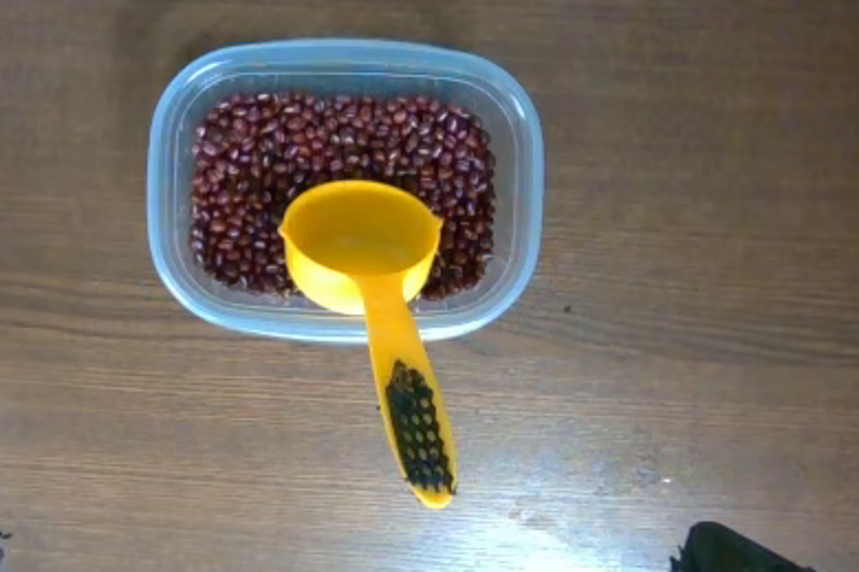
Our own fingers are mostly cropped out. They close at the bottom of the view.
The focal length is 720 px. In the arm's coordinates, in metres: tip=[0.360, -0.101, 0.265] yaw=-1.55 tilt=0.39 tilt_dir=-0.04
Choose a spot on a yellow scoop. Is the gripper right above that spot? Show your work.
Yellow scoop: at (357, 227)
Going straight down, the gripper lands at: (328, 339)
Error right in the picture ≈ 0.011 m
Error up in the picture ≈ 0.054 m
Picture right, in the arm's axes = (cos(yaw), sin(yaw)) = (cos(-1.55), sin(-1.55)) = (0.021, -1.000)
Picture up, in the arm's axes = (-sin(yaw), cos(yaw)) = (1.000, 0.021)
Move = error right × picture right + error up × picture up = 0.011 × (0.021, -1.000) + 0.054 × (1.000, 0.021) = (0.054, -0.010) m
New position = tip + move = (0.360, -0.101) + (0.054, -0.010) = (0.414, -0.111) m
Distance to move = √(0.054² + (-0.010)²) = 0.055 m
Lined up (within 0.02 m)? 0.055 ≥ 0.02, so no
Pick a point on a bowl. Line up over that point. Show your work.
Bowl: at (377, 69)
Going straight down, the gripper lands at: (328, 339)
Error right in the picture ≈ 0.020 m
Error up in the picture ≈ 0.121 m
Picture right, in the arm's axes = (cos(yaw), sin(yaw)) = (cos(-1.55), sin(-1.55)) = (0.021, -1.000)
Picture up, in the arm's axes = (-sin(yaw), cos(yaw)) = (1.000, 0.021)
Move = error right × picture right + error up × picture up = 0.020 × (0.021, -1.000) + 0.121 × (1.000, 0.021) = (0.121, -0.017) m
New position = tip + move = (0.360, -0.101) + (0.121, -0.017) = (0.481, -0.118) m
Distance to move = √(0.121² + (-0.017)²) = 0.122 m
Already lined up (within 0.02 m)? 0.122 ≥ 0.02, so no
